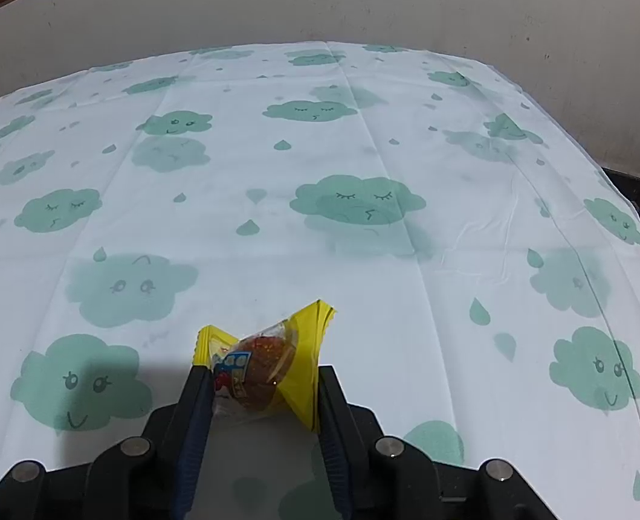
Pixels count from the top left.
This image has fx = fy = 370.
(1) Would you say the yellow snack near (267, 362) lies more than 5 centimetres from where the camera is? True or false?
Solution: True
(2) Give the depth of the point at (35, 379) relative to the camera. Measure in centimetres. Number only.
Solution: 11.6
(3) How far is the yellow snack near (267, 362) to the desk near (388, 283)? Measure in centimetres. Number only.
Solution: 7.7
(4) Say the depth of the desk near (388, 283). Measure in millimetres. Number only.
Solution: 163
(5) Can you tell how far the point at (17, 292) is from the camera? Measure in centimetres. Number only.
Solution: 14.6
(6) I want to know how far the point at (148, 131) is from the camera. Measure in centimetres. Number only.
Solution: 25.9
